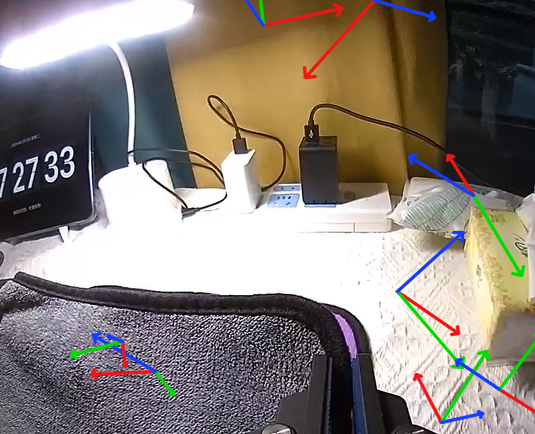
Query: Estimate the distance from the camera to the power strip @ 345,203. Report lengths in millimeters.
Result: 378
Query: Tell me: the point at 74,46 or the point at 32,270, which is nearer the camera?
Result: point at 74,46
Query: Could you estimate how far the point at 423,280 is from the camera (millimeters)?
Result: 291
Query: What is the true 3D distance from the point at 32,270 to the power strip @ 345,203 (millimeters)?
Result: 401
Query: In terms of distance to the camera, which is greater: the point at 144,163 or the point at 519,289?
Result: point at 144,163
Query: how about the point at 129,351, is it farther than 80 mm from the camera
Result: yes
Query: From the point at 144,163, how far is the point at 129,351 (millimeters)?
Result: 320
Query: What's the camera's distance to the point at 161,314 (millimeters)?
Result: 166
